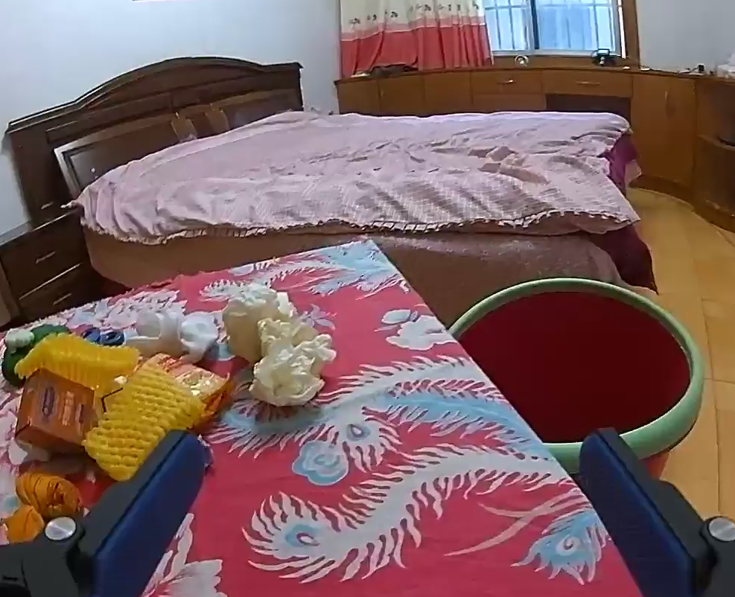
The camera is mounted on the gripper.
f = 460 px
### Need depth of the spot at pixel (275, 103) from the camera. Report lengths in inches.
About 111.9 inches

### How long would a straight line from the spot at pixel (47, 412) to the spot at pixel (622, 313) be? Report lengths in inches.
About 19.8 inches

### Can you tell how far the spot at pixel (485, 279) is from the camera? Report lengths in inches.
About 32.3 inches

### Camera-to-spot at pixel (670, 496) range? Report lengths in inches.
About 2.7 inches

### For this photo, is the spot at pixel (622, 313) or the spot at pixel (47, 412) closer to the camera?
The spot at pixel (47, 412)

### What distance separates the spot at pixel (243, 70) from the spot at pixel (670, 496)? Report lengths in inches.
About 120.9 inches

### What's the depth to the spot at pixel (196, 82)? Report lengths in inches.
About 92.0 inches

